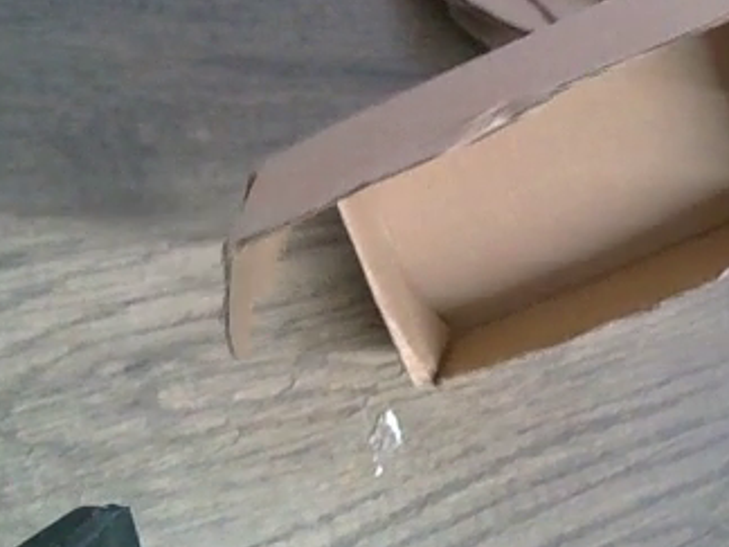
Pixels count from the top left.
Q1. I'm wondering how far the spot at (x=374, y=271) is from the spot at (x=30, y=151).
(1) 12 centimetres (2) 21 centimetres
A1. (1)

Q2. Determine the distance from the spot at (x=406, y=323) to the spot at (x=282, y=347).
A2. 5 centimetres

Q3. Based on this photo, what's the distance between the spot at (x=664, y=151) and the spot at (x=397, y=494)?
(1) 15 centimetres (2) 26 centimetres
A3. (1)

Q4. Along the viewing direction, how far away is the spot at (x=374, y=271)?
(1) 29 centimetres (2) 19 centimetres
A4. (1)

